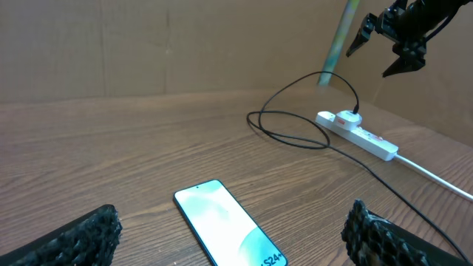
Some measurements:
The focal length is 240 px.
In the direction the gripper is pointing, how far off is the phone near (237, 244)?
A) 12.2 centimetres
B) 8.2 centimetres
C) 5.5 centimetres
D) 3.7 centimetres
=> A
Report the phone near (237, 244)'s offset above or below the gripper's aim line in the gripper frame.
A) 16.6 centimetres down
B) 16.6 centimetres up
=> A
